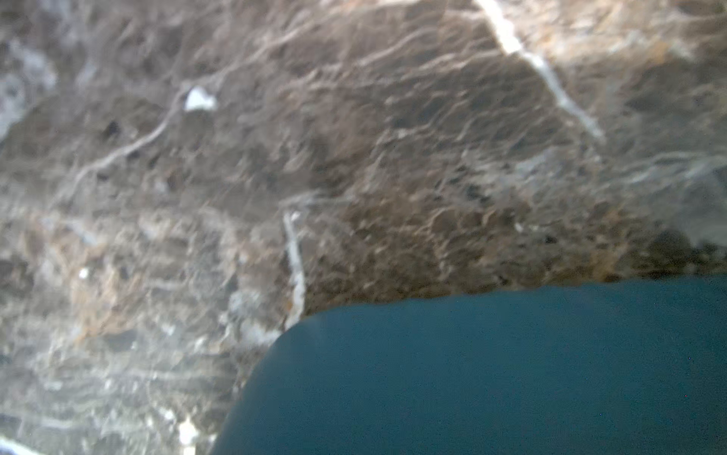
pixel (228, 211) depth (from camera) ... 3 inches
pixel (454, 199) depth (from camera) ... 3 inches
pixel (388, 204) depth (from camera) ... 3 inches
